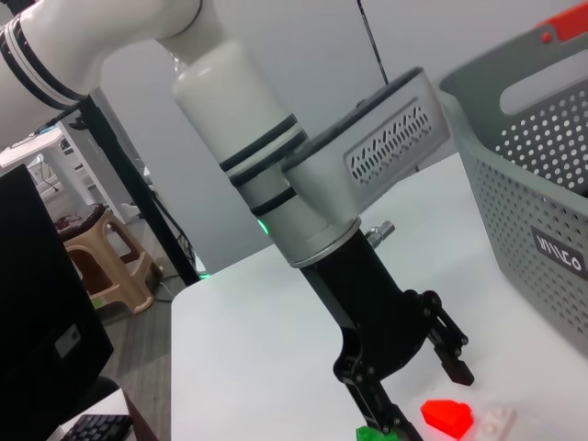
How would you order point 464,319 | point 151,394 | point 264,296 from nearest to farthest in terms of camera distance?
point 464,319 < point 264,296 < point 151,394

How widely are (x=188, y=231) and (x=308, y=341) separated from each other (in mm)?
399

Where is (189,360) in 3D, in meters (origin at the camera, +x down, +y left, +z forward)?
(0.155, 0.124, 0.632)

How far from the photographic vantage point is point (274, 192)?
0.341 metres

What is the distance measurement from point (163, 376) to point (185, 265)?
78.4cm

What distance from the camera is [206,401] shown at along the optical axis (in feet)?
1.829

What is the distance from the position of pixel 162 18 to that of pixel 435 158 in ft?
2.217

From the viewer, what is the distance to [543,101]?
1.707 feet

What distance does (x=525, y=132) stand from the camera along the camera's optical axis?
20.78 inches

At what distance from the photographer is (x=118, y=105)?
31.52 inches

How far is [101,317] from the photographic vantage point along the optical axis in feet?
8.691

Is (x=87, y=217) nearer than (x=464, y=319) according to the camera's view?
No

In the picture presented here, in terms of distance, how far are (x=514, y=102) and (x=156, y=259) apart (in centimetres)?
232.8

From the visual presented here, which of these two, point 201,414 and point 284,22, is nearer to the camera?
point 201,414

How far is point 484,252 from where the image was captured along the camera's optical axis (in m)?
0.575

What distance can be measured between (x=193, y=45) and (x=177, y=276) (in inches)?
94.24

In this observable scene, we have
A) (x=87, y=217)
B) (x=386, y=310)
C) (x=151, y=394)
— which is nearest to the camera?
(x=386, y=310)

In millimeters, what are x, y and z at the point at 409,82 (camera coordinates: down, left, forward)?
(-83, -64, 329)

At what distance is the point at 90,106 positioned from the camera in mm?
1161

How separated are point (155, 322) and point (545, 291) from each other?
6.994 feet

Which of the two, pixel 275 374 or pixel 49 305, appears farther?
pixel 49 305

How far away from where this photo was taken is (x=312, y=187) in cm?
32.1

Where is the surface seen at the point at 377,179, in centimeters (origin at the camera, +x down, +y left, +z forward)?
(-2.6, -4.6, 32.9)
